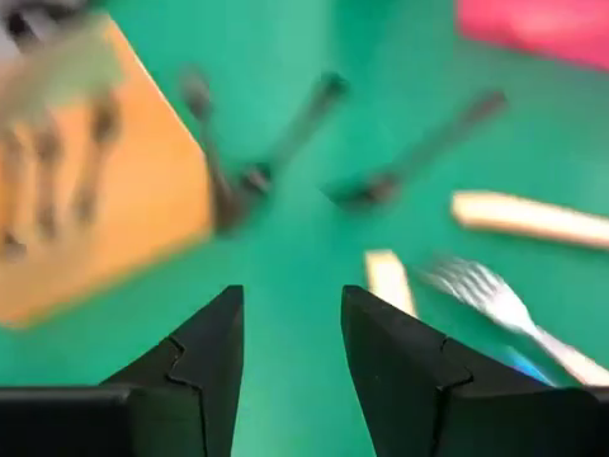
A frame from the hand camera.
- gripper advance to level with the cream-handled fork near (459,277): 0.132 metres
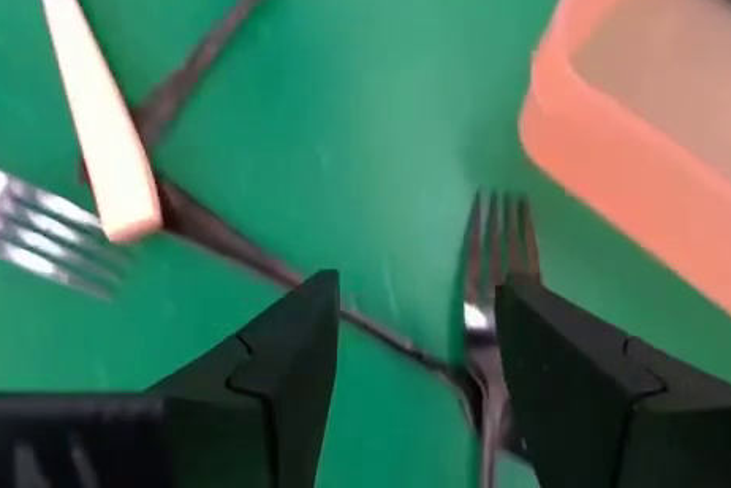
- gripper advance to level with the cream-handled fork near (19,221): 0.082 metres
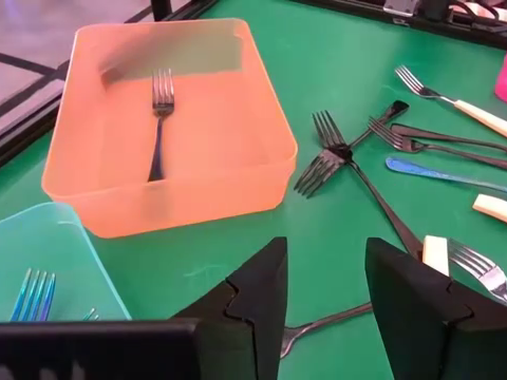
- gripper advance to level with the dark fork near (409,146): 0.286 metres
